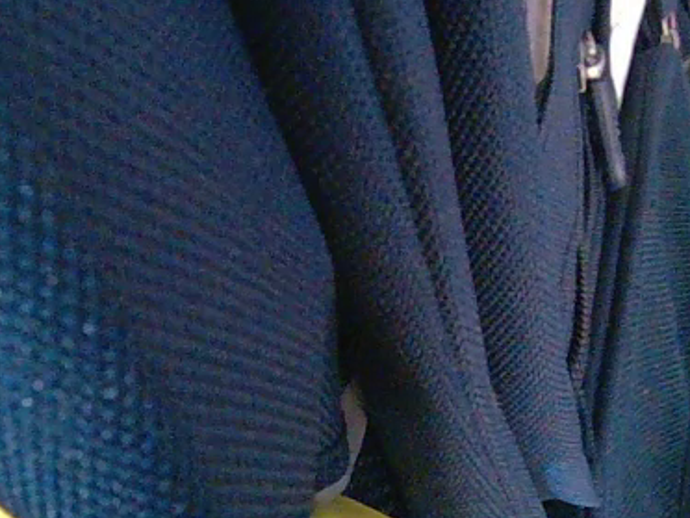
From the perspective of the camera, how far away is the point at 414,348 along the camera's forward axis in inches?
3.55

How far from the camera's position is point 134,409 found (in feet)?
0.17

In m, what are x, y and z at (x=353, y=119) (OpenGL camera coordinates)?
(0.001, 0.015, -0.079)

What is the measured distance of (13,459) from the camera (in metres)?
0.05

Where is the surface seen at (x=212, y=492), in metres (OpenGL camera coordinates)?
(-0.010, -0.018, -0.055)

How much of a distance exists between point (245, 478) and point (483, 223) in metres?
0.06

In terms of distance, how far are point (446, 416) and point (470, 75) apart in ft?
0.15

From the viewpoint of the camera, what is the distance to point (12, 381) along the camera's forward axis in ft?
0.15

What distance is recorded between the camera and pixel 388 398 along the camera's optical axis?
9.3 centimetres

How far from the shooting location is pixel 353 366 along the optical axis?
9.2 centimetres

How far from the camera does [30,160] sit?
0.146 ft

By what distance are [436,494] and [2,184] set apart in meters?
0.07

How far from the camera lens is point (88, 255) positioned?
0.05 metres

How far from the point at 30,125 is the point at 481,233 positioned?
0.258ft

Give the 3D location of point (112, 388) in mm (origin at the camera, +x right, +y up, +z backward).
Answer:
(-16, -9, -49)

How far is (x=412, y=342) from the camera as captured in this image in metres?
0.09

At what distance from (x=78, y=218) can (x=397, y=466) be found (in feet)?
0.21
